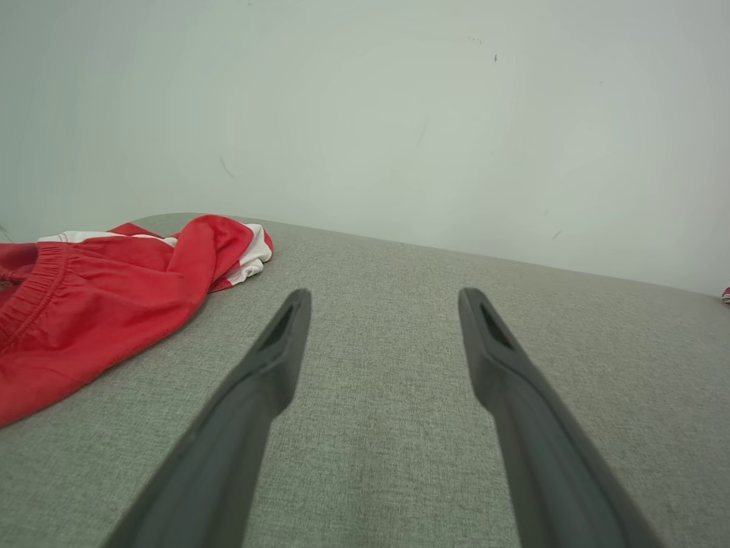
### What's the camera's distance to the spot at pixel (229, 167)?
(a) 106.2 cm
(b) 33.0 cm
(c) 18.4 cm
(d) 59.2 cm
(d)

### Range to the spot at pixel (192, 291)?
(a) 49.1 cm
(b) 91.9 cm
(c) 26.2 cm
(c)

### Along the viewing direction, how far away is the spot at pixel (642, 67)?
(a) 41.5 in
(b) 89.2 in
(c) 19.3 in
(c)

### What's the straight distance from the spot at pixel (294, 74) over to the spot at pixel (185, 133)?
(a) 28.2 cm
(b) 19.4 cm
(b)

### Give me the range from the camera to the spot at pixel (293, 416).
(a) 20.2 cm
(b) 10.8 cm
(a)

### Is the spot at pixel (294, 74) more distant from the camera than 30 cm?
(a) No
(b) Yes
(b)

